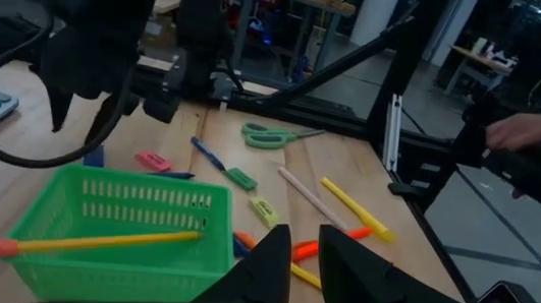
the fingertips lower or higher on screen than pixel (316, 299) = higher
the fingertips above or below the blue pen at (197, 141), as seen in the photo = below
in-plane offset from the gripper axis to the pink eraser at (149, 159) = 176 millimeters to the left and 55 millimeters down
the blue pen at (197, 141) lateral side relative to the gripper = left
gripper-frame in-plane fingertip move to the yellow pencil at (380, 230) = 118 millimeters to the right and 141 millimeters down
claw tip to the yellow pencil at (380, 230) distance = 334 millimeters
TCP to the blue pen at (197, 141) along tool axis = 378 millimeters
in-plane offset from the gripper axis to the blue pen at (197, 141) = 131 millimeters to the left and 48 millimeters down
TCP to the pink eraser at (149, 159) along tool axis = 307 millimeters
